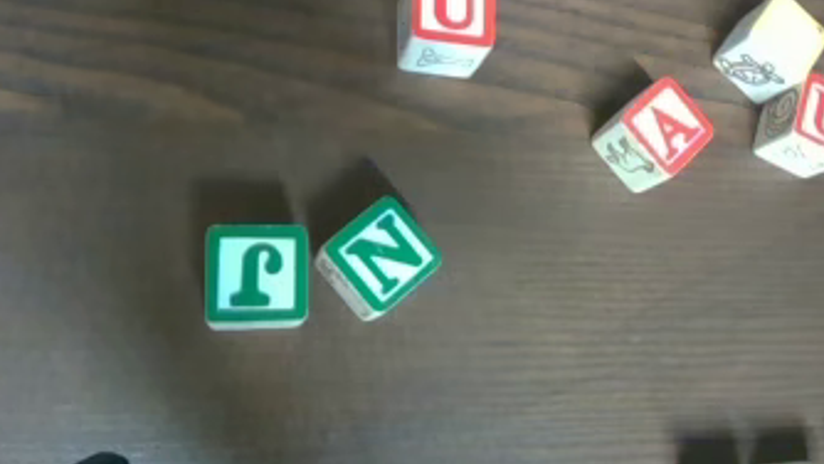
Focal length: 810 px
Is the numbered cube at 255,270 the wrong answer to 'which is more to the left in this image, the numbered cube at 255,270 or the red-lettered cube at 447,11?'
no
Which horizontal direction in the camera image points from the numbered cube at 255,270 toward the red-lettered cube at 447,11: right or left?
right
